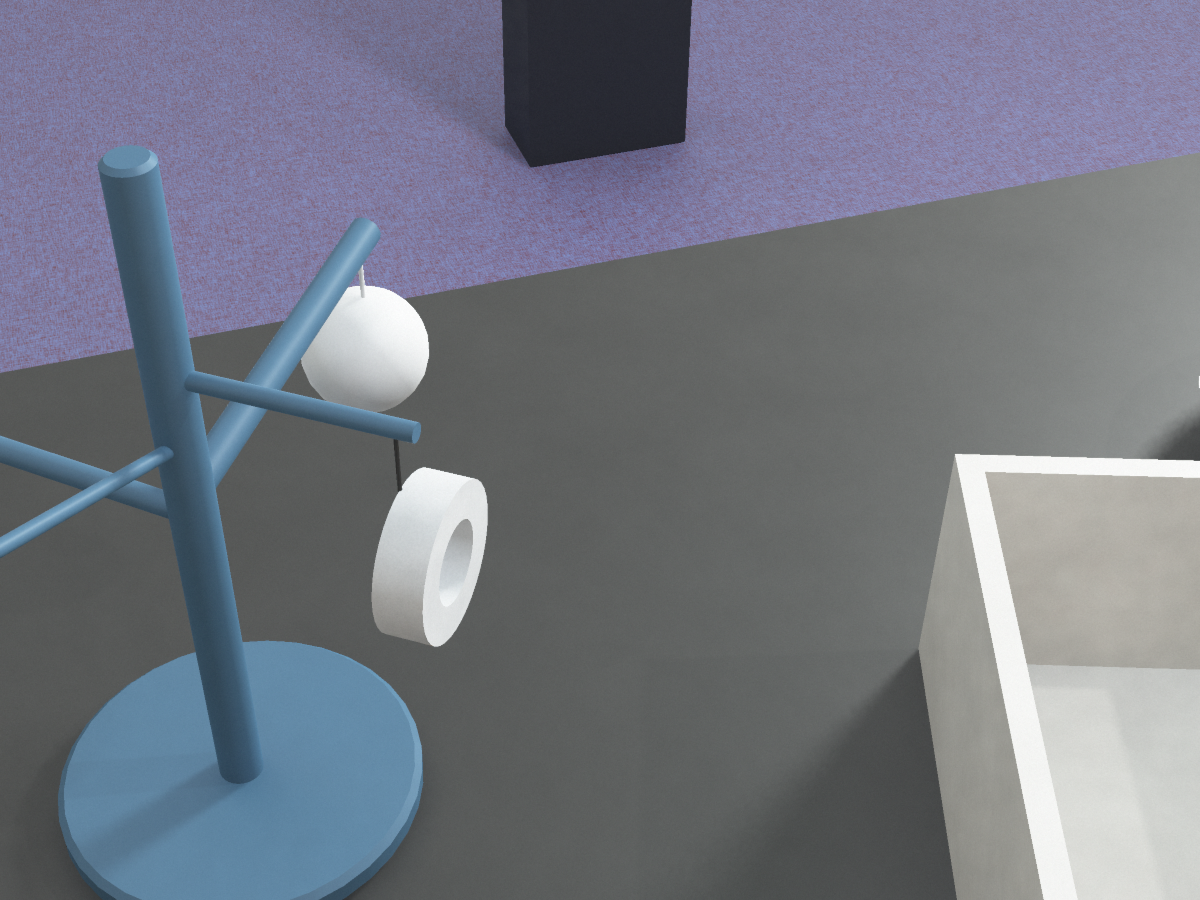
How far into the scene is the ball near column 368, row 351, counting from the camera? Close to 73.7cm.
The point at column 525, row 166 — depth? Around 286.1cm.
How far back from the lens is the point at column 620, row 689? The camera is 79.1cm from the point at column 620, row 689.
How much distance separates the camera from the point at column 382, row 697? It's 76.7cm away.
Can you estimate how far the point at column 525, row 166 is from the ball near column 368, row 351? approx 216.6cm
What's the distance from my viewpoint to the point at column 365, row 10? About 329.8cm from the camera.
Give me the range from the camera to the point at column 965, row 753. Looks like 69.6cm.
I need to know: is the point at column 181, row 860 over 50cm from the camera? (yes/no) yes
